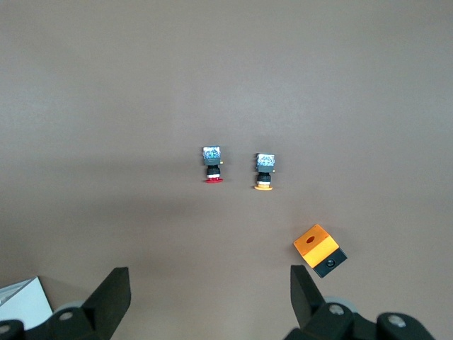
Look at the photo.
the orange block located at (315, 244) forward separation from the gripper tips along the tool axis ... 0.382 m.
L/R of the orange block located at (315, 244) w.r.t. gripper ... Right.
